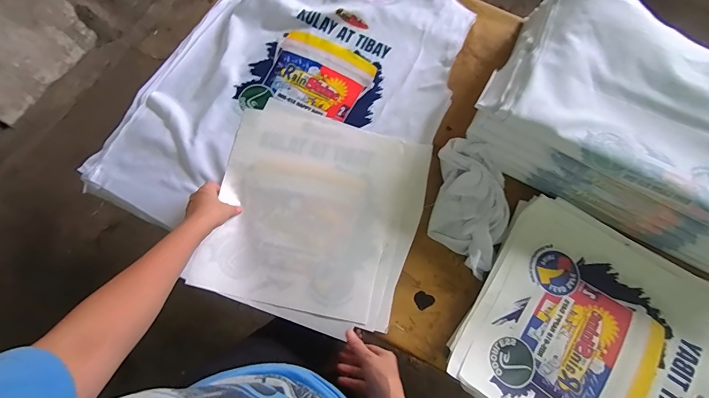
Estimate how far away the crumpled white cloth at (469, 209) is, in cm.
64.7
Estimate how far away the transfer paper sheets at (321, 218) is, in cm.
64.3
